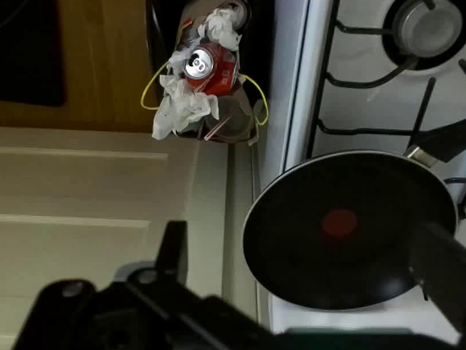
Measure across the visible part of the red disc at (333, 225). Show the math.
Physical span ≈ 4.8 cm
Edges: (322, 230), (356, 216)
Span in pixels = sqrt((356 - 322)^2 + (230 - 216)^2) = 37 px
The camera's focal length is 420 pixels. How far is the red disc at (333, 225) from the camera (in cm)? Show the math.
Distance = focal length * physical span / span in pixels = 420 * 4.8 / 37 = 54.5 cm
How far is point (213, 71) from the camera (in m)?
0.71
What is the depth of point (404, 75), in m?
0.50
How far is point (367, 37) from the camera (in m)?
0.48
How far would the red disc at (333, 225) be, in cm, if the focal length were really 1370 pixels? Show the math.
Distance = focal length * physical span / span in pixels = 1370 * 4.8 / 37 = 177.7 cm
